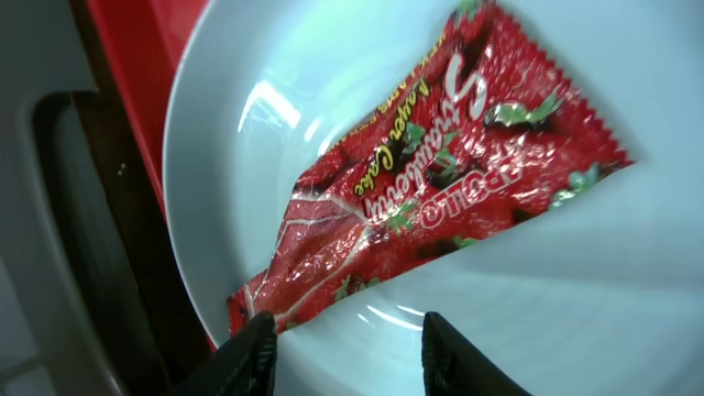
[request] Distance of point (x=80, y=344) from camera < 0.33 metres?
[A] No
[B] Yes
[reply] B
[request] How far away does point (x=166, y=312) sit from the point where this was shot?
[A] 0.181 metres
[B] 0.264 metres
[reply] A
[request] What's the range from the camera to point (x=117, y=29)?
[A] 0.064 metres
[B] 0.135 metres
[reply] B
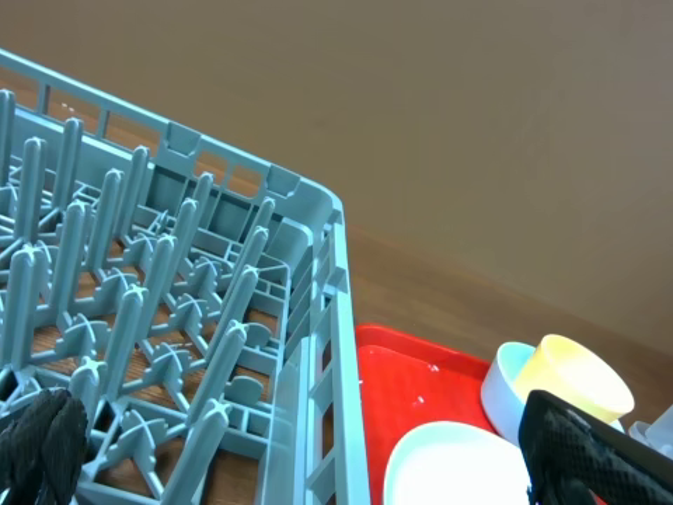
[request] Distance of point (x=62, y=382) from camera < 0.3 metres?
[A] No
[B] Yes
[reply] B
[request] How far away does point (x=58, y=49) sit from the point where this was shot?
[A] 0.511 metres
[B] 0.348 metres
[C] 0.237 metres
[reply] A
[request] What's the range from the camera to point (x=296, y=162)?
[A] 0.287 metres
[B] 0.139 metres
[C] 0.593 metres
[D] 1.225 metres
[reply] C
